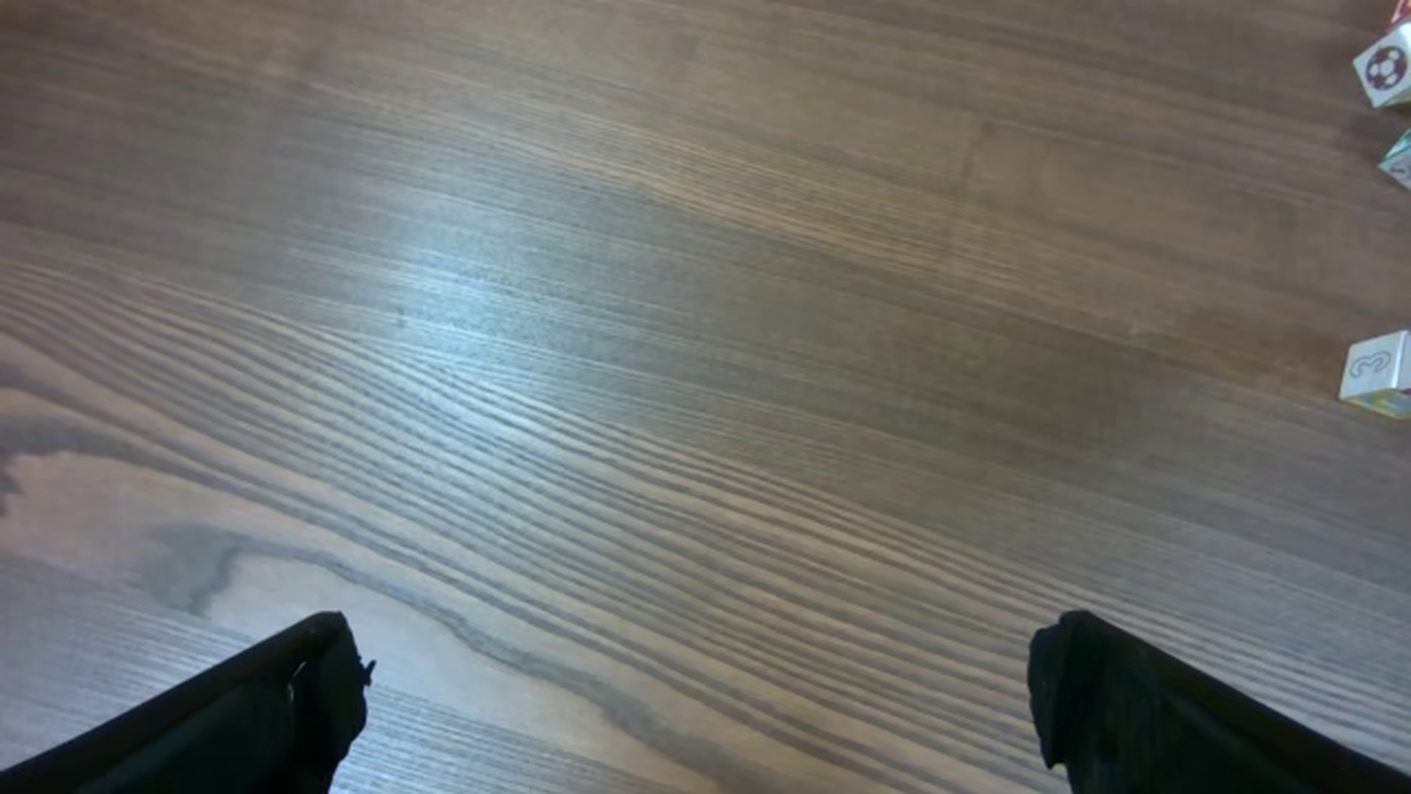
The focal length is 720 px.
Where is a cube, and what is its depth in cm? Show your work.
Location: (1379, 356)
Opposite edges: (1375, 338), (1375, 411)
Size in the image = 411 - 338 = 73 px
Real size ≈ 3.6 cm
Distance from the camera = focal length · real size / size in the image = 720 · 3.6 / 73 = 35.5 cm
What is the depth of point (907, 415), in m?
0.355
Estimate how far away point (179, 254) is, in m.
0.374
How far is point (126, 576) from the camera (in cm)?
34.1
